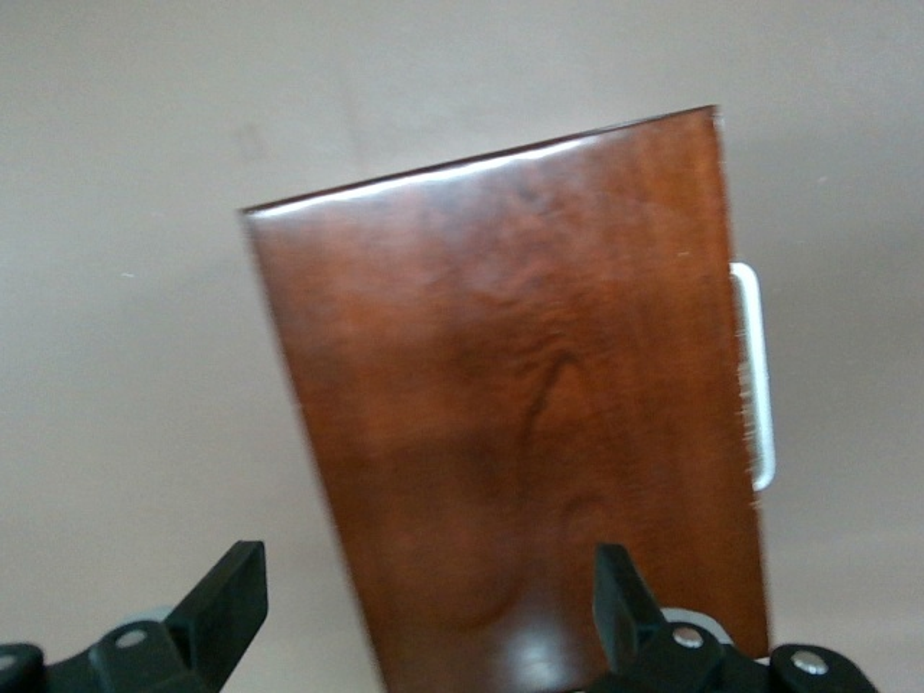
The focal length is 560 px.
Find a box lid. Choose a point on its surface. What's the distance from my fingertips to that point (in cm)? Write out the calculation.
Where the fingertips would meet: at (431, 564), depth ~ 16.4 cm
Box lid: at (534, 419), depth ~ 32.3 cm
Ahead = object depth - fingertip depth = 32.3 - 16.4 = 15.9 cm
Right of the fingertips ~ 5.0 cm
Down from the fingertips ~ -2.4 cm
Distance = sqrt(ahead**2 + right**2 + down**2) = sqrt(15.9**2 + 5.0**2 + (-2.4)**2) = 16.8 cm
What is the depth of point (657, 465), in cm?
32.8
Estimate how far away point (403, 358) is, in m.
0.315
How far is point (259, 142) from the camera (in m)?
0.489
